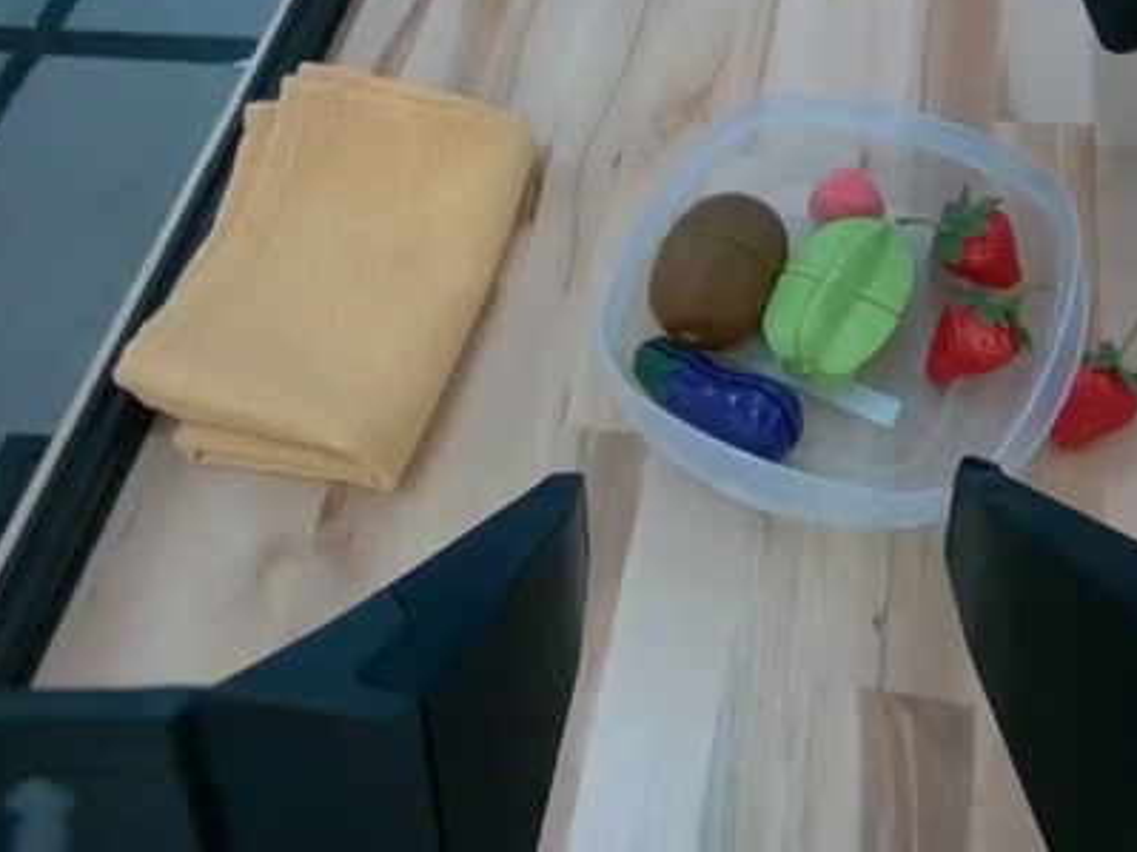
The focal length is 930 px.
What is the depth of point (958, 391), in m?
0.367
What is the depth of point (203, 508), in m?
0.389
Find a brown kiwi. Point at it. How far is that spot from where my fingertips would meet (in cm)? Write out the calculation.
Where the fingertips would meet: at (761, 510), depth ≈ 11.0 cm
Brown kiwi: at (719, 263), depth ≈ 35.2 cm
Forward = object depth − fingertip depth = 35.2 − 11.0 = 24.2 cm
Right of the fingertips ≈ 0.6 cm
Down from the fingertips ≈ -5.1 cm
Distance = √(forward² + right² + down²) = √(24.2² + 0.6² + (-5.1)²) = 24.7 cm
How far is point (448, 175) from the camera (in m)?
0.425
